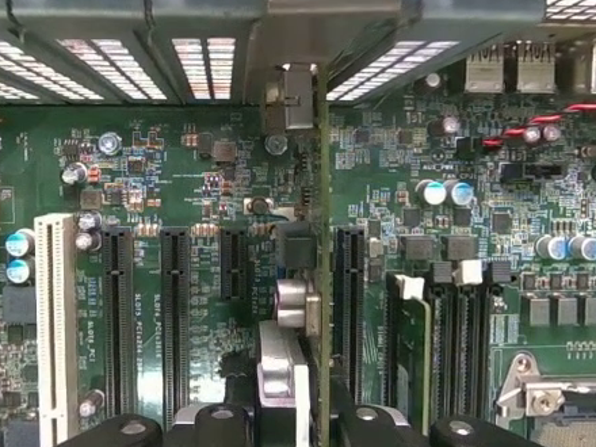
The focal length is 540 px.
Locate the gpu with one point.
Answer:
(297,272)

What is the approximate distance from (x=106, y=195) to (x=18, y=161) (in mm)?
33

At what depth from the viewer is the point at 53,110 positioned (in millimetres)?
178

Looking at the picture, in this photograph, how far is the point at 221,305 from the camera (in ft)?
0.63

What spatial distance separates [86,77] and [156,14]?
5.9cm

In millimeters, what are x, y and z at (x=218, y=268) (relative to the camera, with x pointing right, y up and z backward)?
(-29, -16, -191)

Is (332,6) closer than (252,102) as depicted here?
Yes

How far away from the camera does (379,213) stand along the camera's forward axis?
0.20 meters

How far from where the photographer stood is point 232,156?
18.7 centimetres

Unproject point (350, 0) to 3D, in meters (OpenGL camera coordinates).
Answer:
(0.008, 0.034, -0.080)

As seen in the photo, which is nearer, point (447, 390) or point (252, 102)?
point (252, 102)

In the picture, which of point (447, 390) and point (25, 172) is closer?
point (25, 172)

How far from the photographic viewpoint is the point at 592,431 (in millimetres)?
213

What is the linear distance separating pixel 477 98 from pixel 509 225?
0.05 metres

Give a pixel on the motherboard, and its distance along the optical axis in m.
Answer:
[171,163], 0.185 m

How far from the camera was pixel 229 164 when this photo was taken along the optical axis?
0.19 meters

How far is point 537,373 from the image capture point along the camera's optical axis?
0.688ft

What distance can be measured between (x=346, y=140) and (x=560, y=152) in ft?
0.26

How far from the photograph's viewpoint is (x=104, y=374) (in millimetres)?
188
